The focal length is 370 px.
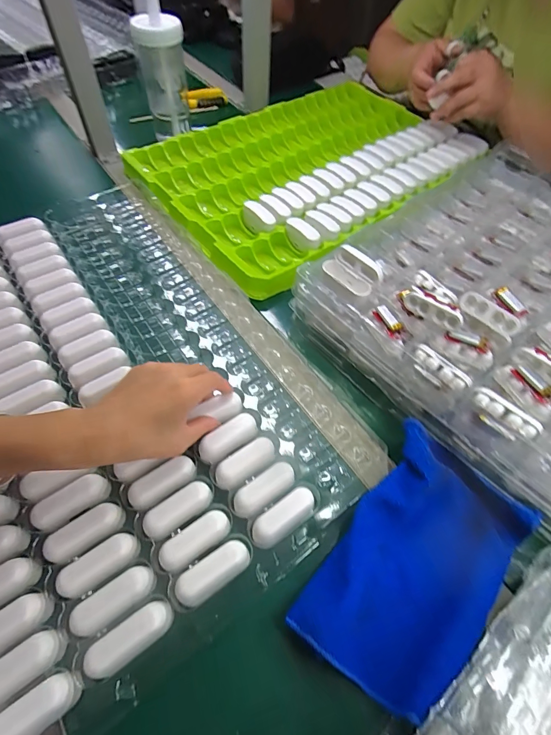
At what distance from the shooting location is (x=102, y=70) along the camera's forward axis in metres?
0.837

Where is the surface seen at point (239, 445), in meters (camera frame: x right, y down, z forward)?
(-0.035, 0.077, 0.362)

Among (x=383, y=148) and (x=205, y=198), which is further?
(x=383, y=148)

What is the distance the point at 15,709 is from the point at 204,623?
0.131m

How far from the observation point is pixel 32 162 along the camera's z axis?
814 millimetres

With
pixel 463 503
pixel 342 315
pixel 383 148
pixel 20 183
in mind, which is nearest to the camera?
pixel 463 503

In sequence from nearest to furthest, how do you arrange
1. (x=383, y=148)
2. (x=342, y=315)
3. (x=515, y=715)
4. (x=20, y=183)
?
(x=515, y=715), (x=342, y=315), (x=383, y=148), (x=20, y=183)

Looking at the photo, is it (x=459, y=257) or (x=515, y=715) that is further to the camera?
(x=459, y=257)

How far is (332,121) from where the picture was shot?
0.735m

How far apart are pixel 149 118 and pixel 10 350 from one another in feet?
2.086

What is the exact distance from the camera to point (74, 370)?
1.305ft

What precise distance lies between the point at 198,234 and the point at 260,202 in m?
0.107

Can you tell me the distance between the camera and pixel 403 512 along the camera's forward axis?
12.92 inches

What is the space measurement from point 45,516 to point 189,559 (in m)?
0.132

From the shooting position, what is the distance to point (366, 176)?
24.09 inches

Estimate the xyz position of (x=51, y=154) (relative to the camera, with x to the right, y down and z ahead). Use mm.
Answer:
(-475, -452, 774)

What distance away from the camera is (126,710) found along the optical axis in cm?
26.9

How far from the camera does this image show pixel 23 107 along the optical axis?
2.562ft

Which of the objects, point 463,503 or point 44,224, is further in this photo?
point 44,224

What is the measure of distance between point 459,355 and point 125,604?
38.5 centimetres

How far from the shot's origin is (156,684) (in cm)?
28.0

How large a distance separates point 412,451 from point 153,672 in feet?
0.921

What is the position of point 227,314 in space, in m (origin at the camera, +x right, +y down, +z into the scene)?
(-0.063, -0.069, 0.475)
